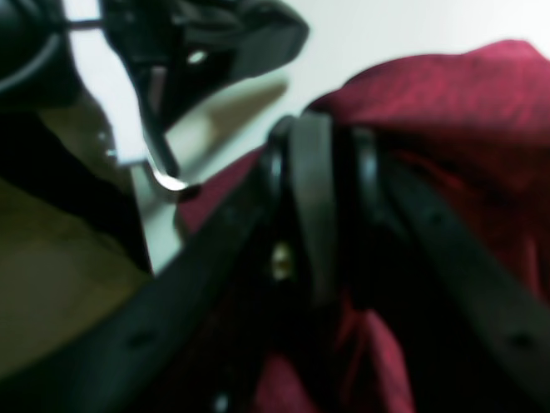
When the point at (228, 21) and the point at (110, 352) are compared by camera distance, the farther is the point at (228, 21).
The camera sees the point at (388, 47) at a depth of 25 centimeters.
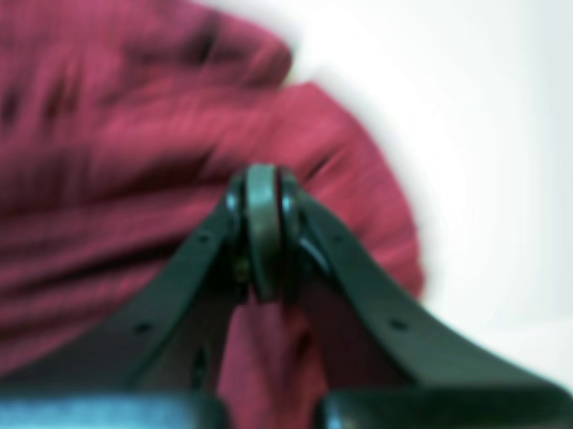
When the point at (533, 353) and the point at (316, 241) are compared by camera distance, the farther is the point at (533, 353).
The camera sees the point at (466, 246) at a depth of 19 centimeters.
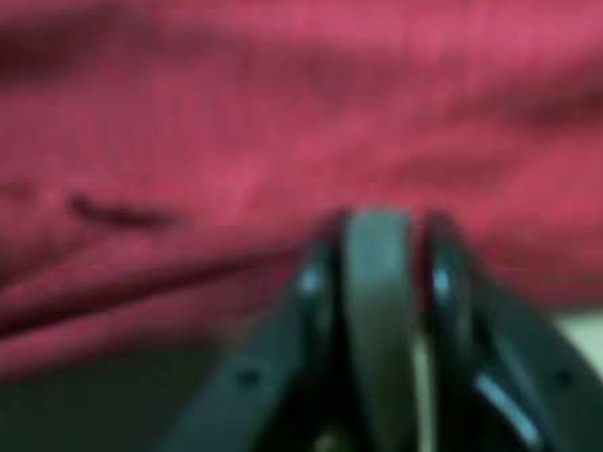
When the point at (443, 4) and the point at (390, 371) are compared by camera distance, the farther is the point at (443, 4).
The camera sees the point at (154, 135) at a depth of 20 centimeters.
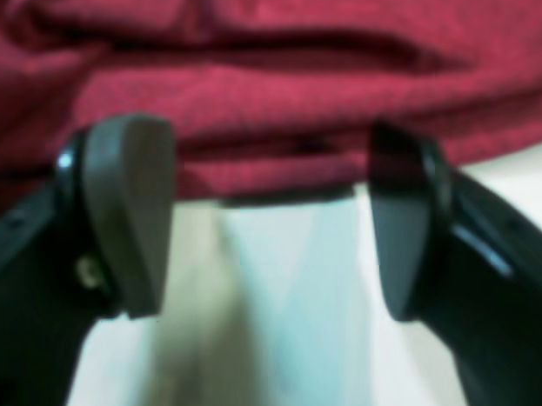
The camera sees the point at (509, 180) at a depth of 12 centimeters.
